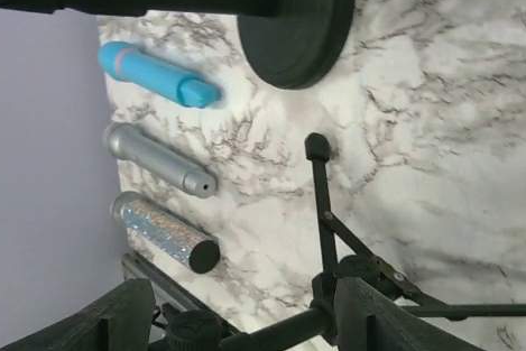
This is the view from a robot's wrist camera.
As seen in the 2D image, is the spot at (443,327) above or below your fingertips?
Below.
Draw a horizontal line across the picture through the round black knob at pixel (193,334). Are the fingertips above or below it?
Above.
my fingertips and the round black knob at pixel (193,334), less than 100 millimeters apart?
Yes.
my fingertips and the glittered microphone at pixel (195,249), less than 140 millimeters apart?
No.
